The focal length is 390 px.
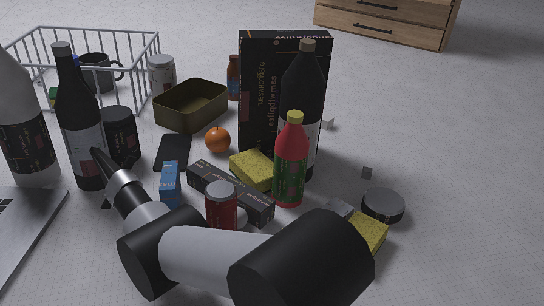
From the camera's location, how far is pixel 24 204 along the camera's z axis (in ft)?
2.47

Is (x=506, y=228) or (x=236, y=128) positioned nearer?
(x=506, y=228)

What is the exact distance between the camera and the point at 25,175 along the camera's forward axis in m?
0.79

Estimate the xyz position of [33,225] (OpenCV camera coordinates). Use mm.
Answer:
(-436, 133, 710)

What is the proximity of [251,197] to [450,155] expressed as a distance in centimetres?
55.5

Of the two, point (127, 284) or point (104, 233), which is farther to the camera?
point (104, 233)

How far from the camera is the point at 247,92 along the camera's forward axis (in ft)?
2.72

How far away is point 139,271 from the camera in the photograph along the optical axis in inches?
20.42

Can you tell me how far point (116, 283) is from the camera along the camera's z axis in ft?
2.08

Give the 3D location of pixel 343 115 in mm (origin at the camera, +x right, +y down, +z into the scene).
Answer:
(209, -111, 1137)

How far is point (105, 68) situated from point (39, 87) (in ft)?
1.13

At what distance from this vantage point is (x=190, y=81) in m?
1.14

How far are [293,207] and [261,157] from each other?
0.465ft

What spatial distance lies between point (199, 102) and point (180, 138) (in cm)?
20.3

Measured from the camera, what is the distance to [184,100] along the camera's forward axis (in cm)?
114.8

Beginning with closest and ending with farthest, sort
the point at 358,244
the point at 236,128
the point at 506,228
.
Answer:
the point at 358,244 < the point at 506,228 < the point at 236,128

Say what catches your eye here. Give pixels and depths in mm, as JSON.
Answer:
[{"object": "sponge", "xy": [253, 169], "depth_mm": 835}, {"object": "box", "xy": [246, 194], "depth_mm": 760}, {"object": "bottle", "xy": [290, 162], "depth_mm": 732}, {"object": "bin", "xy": [188, 102], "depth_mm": 1140}]

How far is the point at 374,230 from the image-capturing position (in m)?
0.71
